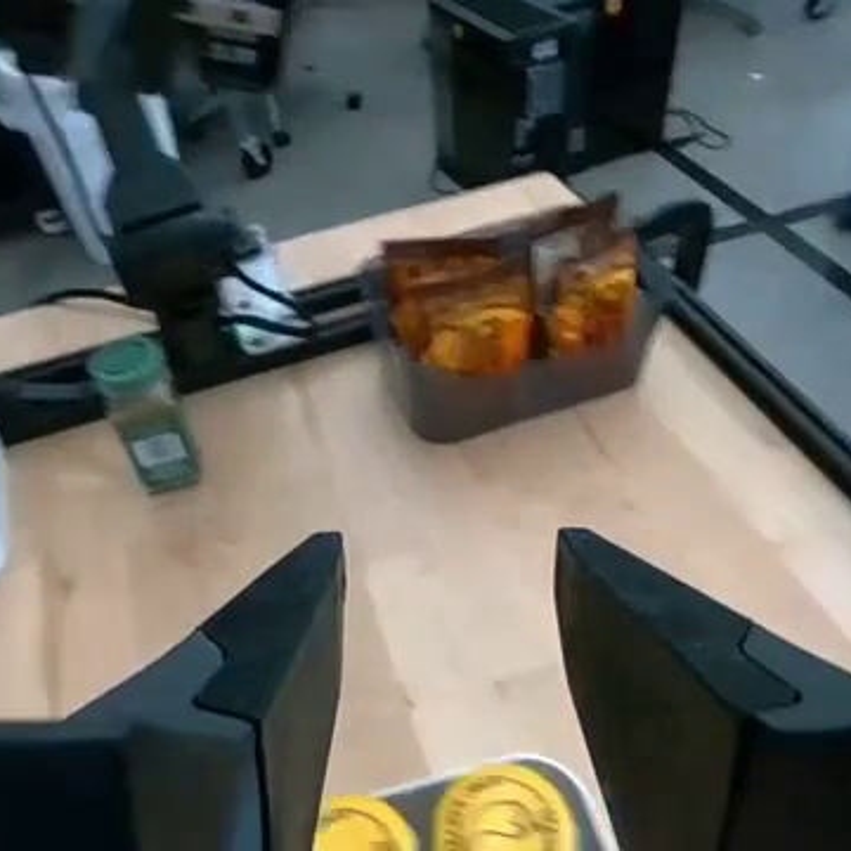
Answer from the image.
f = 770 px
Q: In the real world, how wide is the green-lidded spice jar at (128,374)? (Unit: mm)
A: I'd put it at 42 millimeters.
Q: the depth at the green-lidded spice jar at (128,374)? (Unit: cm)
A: Somewhere near 47.1 centimeters.
